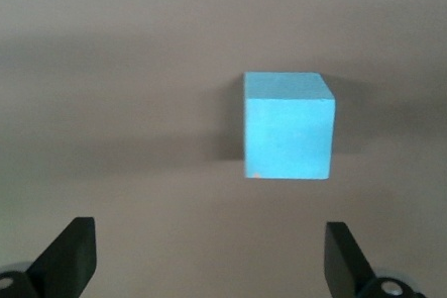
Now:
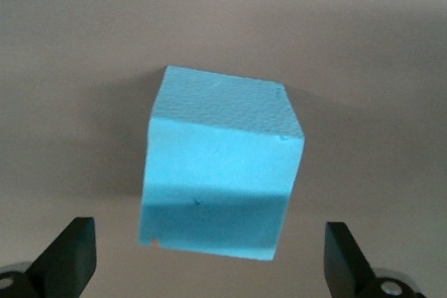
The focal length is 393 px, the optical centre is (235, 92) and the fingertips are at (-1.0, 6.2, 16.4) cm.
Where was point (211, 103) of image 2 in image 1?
[277, 88]
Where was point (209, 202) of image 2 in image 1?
[284, 146]
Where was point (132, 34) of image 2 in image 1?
[221, 57]
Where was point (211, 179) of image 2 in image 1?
[283, 131]
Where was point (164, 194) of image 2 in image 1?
[258, 144]
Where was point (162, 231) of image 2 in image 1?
[260, 168]
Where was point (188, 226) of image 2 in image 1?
[274, 163]
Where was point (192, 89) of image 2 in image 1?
[264, 83]
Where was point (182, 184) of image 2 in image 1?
[267, 136]
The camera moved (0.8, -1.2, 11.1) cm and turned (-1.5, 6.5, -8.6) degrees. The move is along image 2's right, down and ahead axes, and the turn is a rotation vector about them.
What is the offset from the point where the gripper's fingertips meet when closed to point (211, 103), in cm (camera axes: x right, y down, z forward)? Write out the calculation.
In image 1: (277, 88)
Lens distortion: small
Corrected for the turn = (277, 88) rotated by (1.5, -6.5, 8.6) degrees = (233, 81)
Parallax in x = 233 − 211 = 22 px
Pixels from centre = 233 − 235 = -2 px
Depth = (focal length × move right − pixels from centre × move ahead) / parallax = (393 × 0.8 − (-2) × 11.1) / 22 = (314.4 − (-22.2)) / 22 = 336.6 / 22 = 15.3 cm
Right of the camera = (x − centre x) × depth / focal length = (211 − 235) × 15.3 / 393 = -0.9 cm
Down from the camera = (y − centre y) × depth / focal length = (103 − 92) × 15.3 / 393 = 0.4 cm
Offset = (right, down, depth) − fingertips = (-0.9, 0.4, 15.3) − (-1.0, 6.2, 16.4) = (0.1, -5.8, -1.1) cm
Between the fingers? no
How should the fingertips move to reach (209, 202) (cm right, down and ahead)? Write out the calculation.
In image 1: (284, 146)
Lens distortion: small
Corrected for the turn = (284, 146) rotated by (1.5, -6.5, 8.6) degrees = (231, 139)
Parallax in y = 139 − 202 = -63 px
Pixels from centre = 139 − 92 = 47 px
Depth = (focal length × move down − pixels from centre × move ahead) / parallax = (393 × (-1.2) − 47 × 11.1) / (-63) = (-471.6 − 521.7) / (-63) = -993.3 / (-63) = 15.8 cm
Right of the camera = (x − centre x) × depth / focal length = (209 − 235) × 15.8 / 393 = -1.0 cm
Down from the camera = (y − centre y) × depth / focal length = (202 − 92) × 15.8 / 393 = 4.4 cm
Offset = (right, down, depth) − fingertips = (-1.0, 4.4, 15.8) − (-1.0, 6.2, 16.4) = (0.0, -1.8, -0.6) cm
Between the fingers? no
